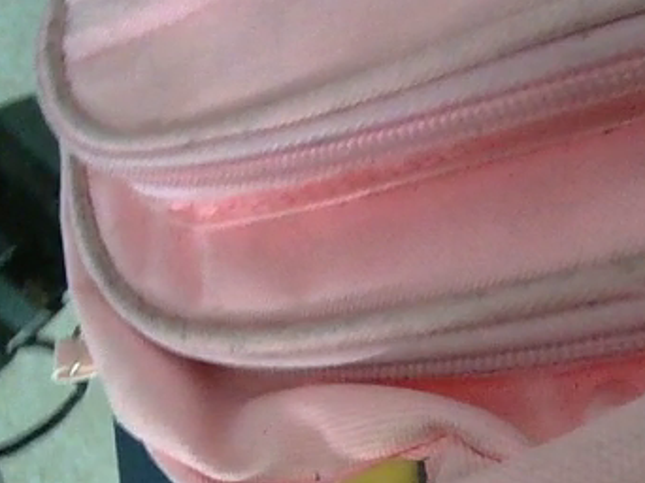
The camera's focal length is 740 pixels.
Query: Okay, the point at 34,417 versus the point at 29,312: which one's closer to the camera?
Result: Closer: the point at 29,312
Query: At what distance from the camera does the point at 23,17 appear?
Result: The point at 23,17 sits about 58.0 cm away.
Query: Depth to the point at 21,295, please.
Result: It's about 24.4 cm away.
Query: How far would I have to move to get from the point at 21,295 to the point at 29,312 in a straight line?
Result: About 0.6 cm, straight-line.
